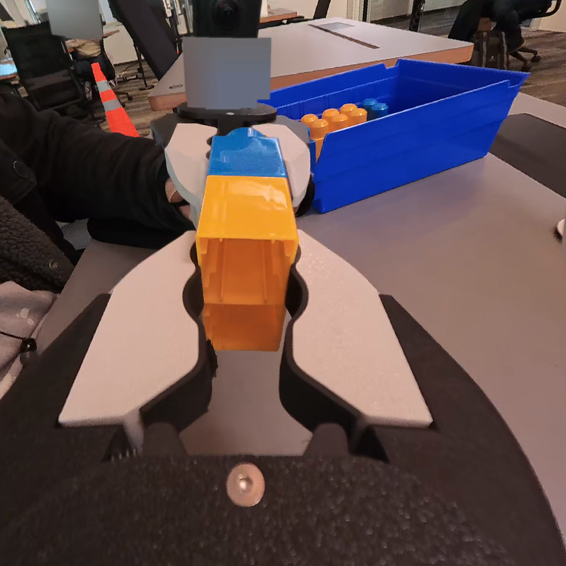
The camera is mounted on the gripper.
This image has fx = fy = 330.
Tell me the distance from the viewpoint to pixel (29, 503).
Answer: I'd estimate 4.9 cm.
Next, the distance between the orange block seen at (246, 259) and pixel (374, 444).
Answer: About 6.0 cm apart.
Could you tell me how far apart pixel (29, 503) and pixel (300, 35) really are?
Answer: Somewhere around 151.5 cm.
